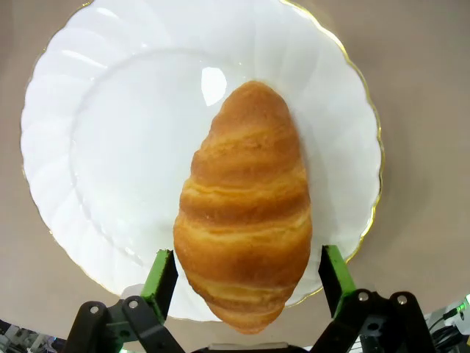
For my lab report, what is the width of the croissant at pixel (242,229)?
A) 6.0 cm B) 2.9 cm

A) 6.0 cm

